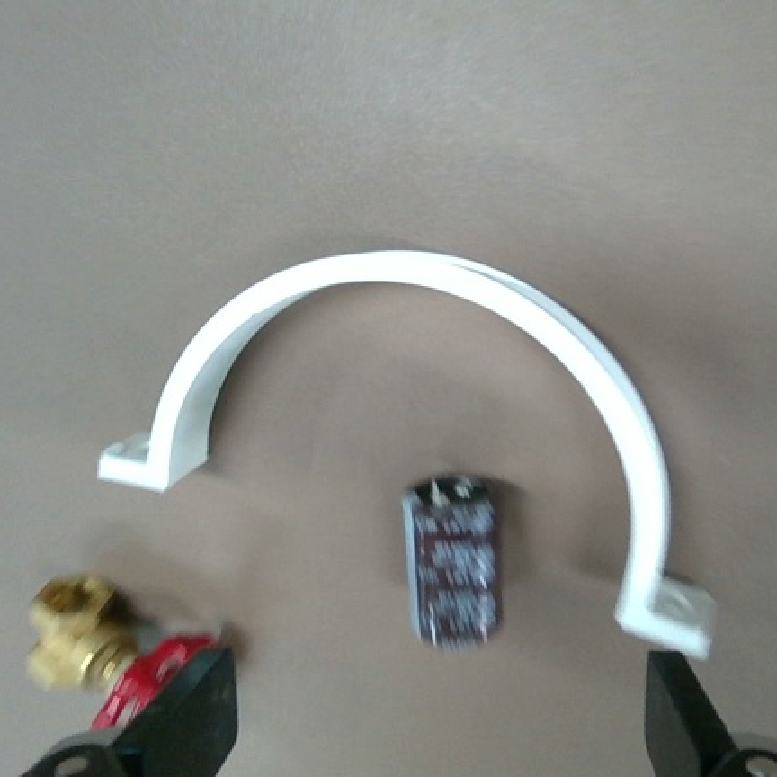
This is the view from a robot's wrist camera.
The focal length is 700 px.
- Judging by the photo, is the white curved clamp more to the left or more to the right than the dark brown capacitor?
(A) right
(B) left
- A
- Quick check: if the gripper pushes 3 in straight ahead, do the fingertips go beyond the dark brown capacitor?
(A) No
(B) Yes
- B
